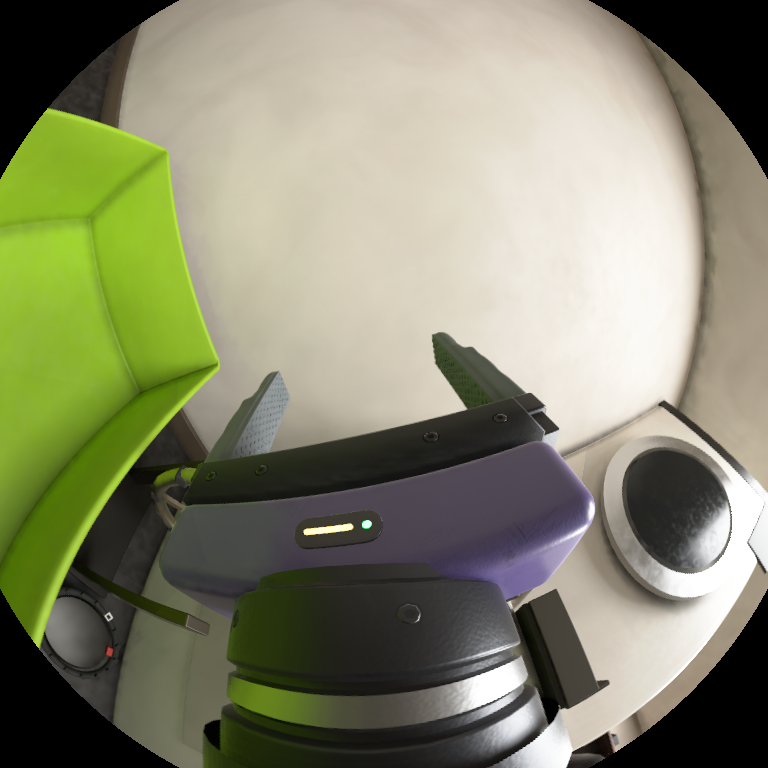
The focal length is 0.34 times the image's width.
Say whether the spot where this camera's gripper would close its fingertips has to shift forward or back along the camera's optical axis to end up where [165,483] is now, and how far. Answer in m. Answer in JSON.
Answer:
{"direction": "forward", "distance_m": 0.049}

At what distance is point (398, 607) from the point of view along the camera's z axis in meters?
0.027

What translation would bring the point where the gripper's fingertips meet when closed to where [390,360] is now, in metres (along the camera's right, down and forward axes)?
(0.035, -0.047, 0.472)

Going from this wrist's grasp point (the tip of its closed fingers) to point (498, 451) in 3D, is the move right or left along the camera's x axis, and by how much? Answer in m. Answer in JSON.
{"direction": "right", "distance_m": 0.048}

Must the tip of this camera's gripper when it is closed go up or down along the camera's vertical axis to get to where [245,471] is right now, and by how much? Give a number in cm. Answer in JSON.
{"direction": "down", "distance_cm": 3.9}

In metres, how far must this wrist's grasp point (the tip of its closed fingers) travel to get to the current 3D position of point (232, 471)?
0.124

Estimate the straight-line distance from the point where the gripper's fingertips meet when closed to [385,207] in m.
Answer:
0.487

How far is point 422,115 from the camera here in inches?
14.96

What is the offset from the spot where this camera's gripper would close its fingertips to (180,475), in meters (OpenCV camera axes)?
(-0.223, 0.121, 0.048)

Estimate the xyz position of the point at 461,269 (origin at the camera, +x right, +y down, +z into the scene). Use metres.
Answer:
(0.185, -0.274, 0.568)

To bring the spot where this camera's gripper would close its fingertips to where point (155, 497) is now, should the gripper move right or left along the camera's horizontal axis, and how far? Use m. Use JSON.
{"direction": "left", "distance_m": 0.303}

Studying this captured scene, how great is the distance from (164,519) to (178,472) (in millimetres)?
152

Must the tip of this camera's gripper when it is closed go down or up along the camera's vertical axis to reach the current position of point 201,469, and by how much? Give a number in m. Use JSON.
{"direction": "down", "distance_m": 0.042}

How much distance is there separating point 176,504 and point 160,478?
0.058 metres

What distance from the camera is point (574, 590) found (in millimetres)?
438

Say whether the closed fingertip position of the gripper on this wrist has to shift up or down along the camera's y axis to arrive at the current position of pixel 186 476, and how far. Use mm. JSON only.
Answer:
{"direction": "down", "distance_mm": 120}

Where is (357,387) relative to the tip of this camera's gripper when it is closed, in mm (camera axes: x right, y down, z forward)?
(-50, 21, 497)

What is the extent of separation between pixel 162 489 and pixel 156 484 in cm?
1.1

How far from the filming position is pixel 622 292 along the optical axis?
61.6 centimetres

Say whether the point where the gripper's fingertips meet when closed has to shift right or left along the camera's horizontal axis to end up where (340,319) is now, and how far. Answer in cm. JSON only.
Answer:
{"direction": "left", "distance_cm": 8.3}
